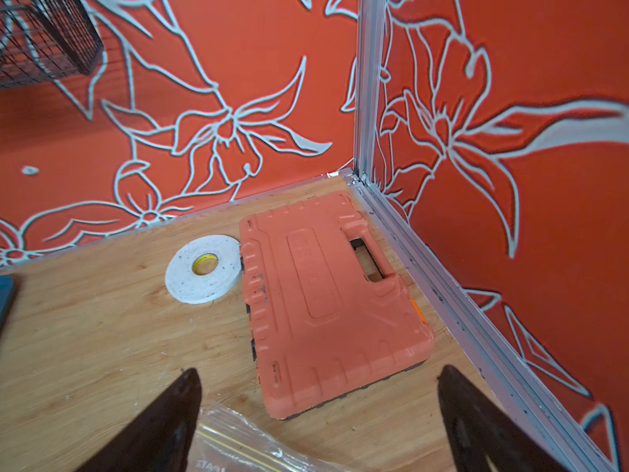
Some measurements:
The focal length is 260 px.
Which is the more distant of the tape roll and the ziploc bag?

The tape roll

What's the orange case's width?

19.2 centimetres

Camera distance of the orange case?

29.1 centimetres

